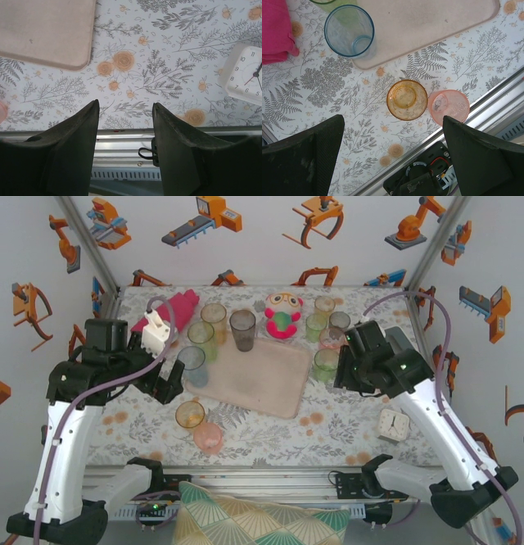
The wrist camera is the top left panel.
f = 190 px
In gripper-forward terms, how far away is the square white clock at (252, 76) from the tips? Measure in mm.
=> 122
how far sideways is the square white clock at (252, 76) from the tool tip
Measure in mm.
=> right by 206
